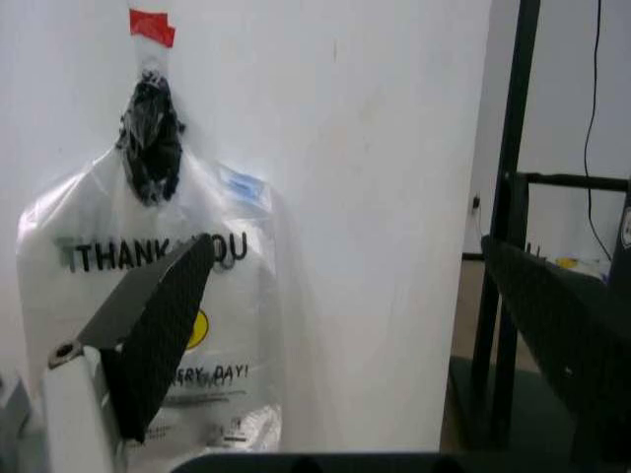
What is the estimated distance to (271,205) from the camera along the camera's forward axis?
0.492 m

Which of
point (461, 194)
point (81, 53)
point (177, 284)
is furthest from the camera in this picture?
point (461, 194)

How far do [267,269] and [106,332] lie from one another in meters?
0.387

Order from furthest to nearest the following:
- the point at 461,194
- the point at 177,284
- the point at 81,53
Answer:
the point at 461,194 → the point at 81,53 → the point at 177,284

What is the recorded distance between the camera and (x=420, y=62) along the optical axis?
495mm

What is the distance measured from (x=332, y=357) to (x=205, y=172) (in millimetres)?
303

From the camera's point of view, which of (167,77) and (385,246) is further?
(385,246)

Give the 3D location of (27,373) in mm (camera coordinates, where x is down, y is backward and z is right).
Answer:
(151, -473, -427)

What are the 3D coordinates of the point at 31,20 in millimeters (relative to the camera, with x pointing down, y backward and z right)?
(-216, -418, -372)

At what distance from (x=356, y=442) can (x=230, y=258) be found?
13.37 inches

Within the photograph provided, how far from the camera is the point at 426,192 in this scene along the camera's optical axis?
526mm

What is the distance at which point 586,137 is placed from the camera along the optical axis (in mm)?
1969

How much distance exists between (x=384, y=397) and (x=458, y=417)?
481mm

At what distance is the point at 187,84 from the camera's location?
45.5cm

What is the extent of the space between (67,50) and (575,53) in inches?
98.58

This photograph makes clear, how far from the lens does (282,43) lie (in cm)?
46.4

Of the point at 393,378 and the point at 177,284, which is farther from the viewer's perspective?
the point at 393,378

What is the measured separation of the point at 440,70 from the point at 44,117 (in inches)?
22.79

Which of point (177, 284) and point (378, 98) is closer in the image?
point (177, 284)

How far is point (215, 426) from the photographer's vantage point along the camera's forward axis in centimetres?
47.0

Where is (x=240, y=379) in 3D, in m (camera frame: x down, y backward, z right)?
(0.155, -0.466, -0.106)

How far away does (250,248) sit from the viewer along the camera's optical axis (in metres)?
0.453

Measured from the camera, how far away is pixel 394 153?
1.672 feet
